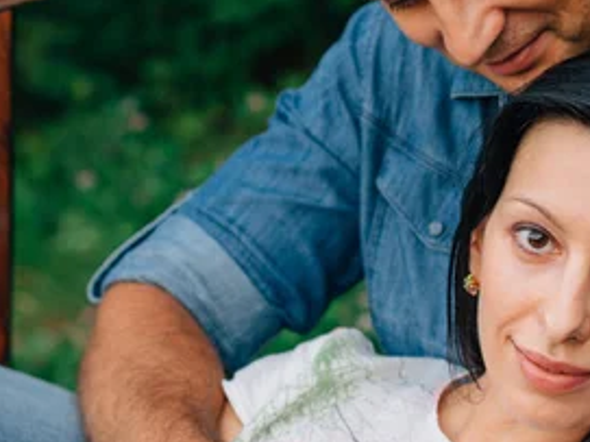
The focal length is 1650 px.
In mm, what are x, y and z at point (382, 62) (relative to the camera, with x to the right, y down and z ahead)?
(148, -269, 2783)

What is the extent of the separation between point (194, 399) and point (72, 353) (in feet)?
7.12

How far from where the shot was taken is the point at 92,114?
20.5ft

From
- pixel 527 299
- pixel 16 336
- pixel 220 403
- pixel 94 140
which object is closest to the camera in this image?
pixel 527 299

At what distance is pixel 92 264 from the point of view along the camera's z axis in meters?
5.42

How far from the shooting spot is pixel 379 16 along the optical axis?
2.79m

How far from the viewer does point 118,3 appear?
6.36 meters

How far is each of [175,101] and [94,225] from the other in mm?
903

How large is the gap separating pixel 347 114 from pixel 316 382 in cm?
53

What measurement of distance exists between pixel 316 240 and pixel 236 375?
1.05ft

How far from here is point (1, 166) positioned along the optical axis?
118 inches

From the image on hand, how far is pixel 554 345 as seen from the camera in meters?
2.14

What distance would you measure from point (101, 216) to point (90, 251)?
17 cm

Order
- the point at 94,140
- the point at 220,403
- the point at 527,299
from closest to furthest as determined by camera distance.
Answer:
the point at 527,299, the point at 220,403, the point at 94,140

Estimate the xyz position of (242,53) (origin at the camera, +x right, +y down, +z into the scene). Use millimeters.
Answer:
(-198, -635, 6220)

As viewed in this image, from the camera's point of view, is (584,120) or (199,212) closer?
(584,120)

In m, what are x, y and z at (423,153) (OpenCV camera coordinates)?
(0.21, -0.11, 2.73)

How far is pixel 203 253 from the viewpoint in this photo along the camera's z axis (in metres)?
2.78

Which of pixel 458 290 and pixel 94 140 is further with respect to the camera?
pixel 94 140

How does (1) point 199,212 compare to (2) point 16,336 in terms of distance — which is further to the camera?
(2) point 16,336

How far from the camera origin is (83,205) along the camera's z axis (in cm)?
567

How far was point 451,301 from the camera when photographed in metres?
2.51

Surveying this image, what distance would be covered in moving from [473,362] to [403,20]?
0.53m
